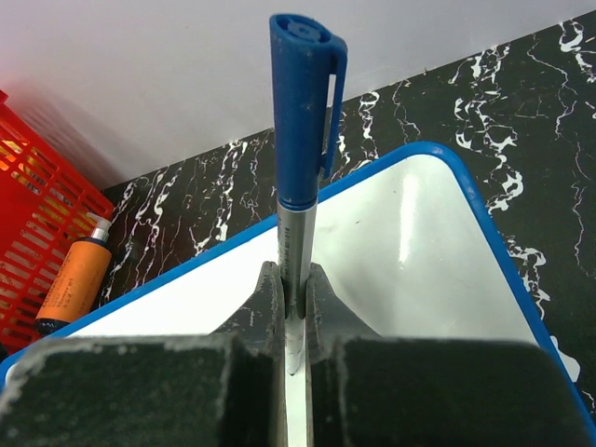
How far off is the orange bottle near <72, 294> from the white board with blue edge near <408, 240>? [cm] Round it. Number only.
47
